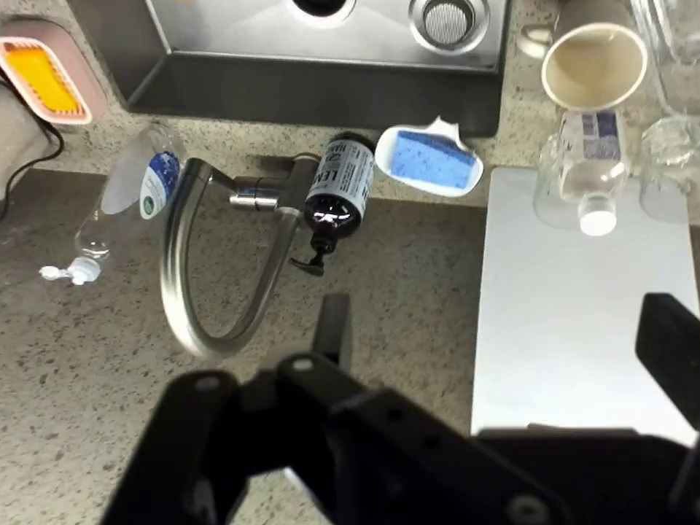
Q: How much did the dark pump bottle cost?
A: I can't tell its price from the photo.
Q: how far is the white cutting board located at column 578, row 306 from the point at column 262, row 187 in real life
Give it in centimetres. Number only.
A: 46
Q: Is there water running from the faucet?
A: No, none is visible.
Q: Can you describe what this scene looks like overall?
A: This is a view down onto a speckled counter with a metal sink and a curved faucet. Around the sink are bottles, sponges in holders, a mug and some clear glassware, with a pale flat board on the right. Dark gripper parts fill the bottom of the view.
